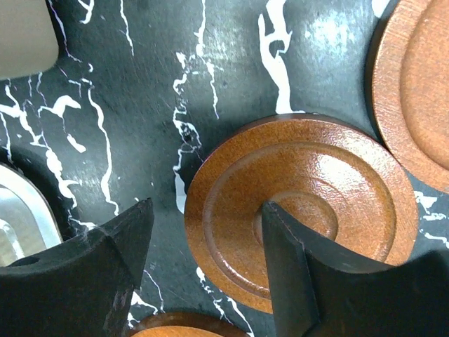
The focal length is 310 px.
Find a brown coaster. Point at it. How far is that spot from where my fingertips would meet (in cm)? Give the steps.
Where the fingertips would meet: at (204, 207), depth ≈ 14.9 cm
Brown coaster: at (295, 161), depth ≈ 13.5 cm
Ahead = object depth − fingertip depth = 13.5 − 14.9 = -1.4 cm
Right of the fingertips ≈ 4.1 cm
Down from the fingertips ≈ -2.2 cm
Total distance = √(ahead² + right² + down²) = √((-1.4)² + 4.1² + (-2.2)²) = 4.9 cm
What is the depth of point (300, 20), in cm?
12.4
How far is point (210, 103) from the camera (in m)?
0.142
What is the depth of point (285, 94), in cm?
13.6
